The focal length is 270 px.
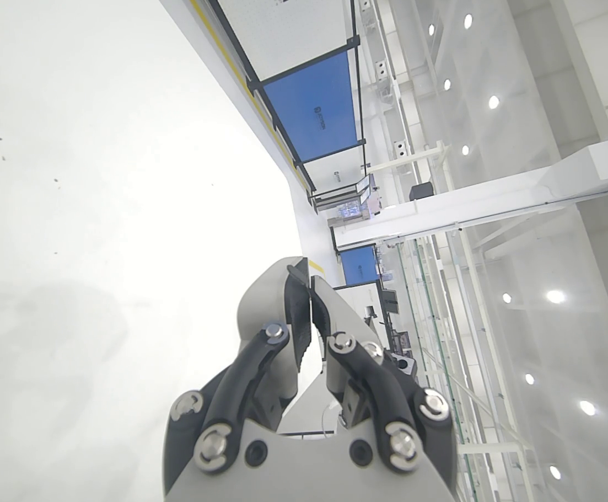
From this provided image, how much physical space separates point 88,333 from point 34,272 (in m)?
0.048

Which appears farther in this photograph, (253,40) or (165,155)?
(253,40)

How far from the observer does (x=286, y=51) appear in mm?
2095

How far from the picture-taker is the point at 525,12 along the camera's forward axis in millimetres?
3395

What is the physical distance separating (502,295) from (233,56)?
553.5cm

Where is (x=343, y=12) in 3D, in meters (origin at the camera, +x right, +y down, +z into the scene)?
(0.275, -1.659, 1.890)

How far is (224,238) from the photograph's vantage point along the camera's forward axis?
0.361m

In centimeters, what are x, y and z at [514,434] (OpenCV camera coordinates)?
(390.1, 338.8, 411.5)

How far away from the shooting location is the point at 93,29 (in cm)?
23.2

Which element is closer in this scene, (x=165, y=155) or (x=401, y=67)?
(x=165, y=155)

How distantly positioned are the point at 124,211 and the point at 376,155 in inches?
239.85

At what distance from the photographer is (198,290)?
0.916ft

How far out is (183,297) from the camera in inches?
10.05

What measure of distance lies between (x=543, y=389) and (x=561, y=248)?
239.0 centimetres

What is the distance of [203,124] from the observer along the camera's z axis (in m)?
0.375

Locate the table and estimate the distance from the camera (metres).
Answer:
(98, 133), 0.214 metres

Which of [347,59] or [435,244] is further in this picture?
[435,244]

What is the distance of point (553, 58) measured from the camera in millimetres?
3146
